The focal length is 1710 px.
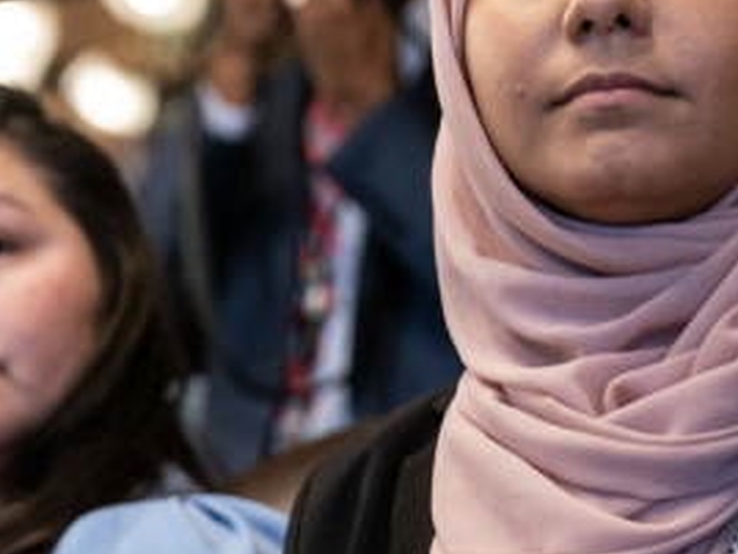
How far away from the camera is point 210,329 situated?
6.10 feet

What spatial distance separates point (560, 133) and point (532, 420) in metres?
0.15

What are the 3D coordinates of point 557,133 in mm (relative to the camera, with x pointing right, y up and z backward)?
(95, 72, -868)

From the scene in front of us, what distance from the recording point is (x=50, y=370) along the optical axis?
54.2 inches

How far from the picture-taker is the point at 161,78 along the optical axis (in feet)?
6.63

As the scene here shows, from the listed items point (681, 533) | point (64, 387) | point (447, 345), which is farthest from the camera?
point (447, 345)

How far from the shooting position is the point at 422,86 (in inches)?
64.8

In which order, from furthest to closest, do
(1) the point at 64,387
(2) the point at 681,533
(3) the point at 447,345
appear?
(3) the point at 447,345 → (1) the point at 64,387 → (2) the point at 681,533

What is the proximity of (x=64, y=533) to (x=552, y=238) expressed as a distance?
57cm

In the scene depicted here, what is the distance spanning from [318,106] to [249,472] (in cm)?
55

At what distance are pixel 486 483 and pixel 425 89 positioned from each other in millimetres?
811

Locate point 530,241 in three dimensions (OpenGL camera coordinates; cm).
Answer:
(9, 2, -91)

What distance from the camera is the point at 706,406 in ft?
2.71

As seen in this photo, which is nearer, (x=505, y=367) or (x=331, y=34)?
(x=505, y=367)

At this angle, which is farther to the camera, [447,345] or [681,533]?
[447,345]

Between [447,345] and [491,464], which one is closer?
[491,464]

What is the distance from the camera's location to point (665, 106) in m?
0.85

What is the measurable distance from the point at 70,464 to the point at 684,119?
2.24 ft

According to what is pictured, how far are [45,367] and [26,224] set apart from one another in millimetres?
127

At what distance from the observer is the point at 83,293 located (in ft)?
4.67

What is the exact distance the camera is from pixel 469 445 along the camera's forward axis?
2.93 ft

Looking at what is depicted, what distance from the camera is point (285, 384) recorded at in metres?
1.79

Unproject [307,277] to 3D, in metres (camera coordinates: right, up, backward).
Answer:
(-0.07, 0.00, -1.80)
